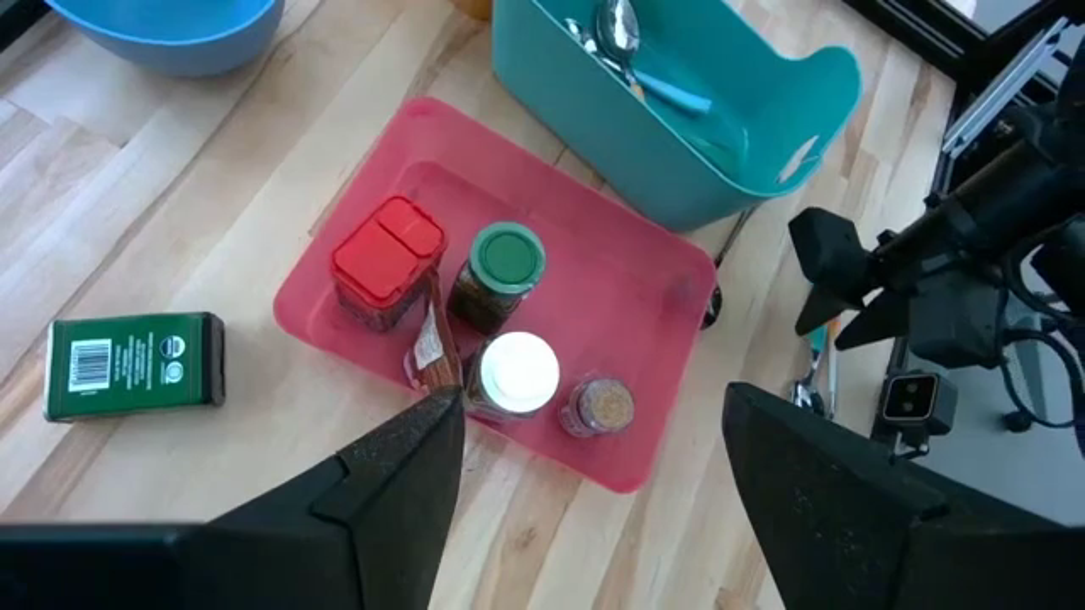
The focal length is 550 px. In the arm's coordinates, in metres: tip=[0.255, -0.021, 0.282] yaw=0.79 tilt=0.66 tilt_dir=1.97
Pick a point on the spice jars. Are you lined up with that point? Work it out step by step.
Spice jars: at (507, 270)
Where the gripper would land, going straight down: (444, 438)
Gap right in the picture ≈ 0.021 m
Gap up in the picture ≈ 0.091 m
Picture right, in the arm's axes = (cos(yaw), sin(yaw)) = (cos(0.79), sin(0.79)) = (0.704, 0.710)
Picture up, in the arm's axes = (-sin(yaw), cos(yaw)) = (-0.710, 0.704)
Move = gap right * picture right + gap up * picture up = 0.021 * (0.704, 0.710) + 0.091 * (-0.710, 0.704) = (-0.050, 0.079) m
Target = tip + move = (0.255, -0.021) + (-0.050, 0.079) = (0.205, 0.058) m
Length of the move = sqrt((-0.050)^2 + 0.079^2) = 0.093 m
Lined up (within 0.02 m)? 0.093 >= 0.02, so no
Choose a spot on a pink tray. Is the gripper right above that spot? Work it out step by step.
Pink tray: at (660, 278)
Where the gripper would land, going straight down: (444, 438)
Gap right in the picture ≈ 0.167 m
Gap up in the picture ≈ 0.127 m
Picture right, in the arm's axes = (cos(yaw), sin(yaw)) = (cos(0.79), sin(0.79)) = (0.704, 0.710)
Picture up, in the arm's axes = (-sin(yaw), cos(yaw)) = (-0.710, 0.704)
Move = gap right * picture right + gap up * picture up = 0.167 * (0.704, 0.710) + 0.127 * (-0.710, 0.704) = (0.027, 0.208) m
Target = tip + move = (0.255, -0.021) + (0.027, 0.208) = (0.282, 0.187) m
Length of the move = sqrt(0.027^2 + 0.208^2) = 0.210 m
Lined up (within 0.02 m)? 0.210 >= 0.02, so no
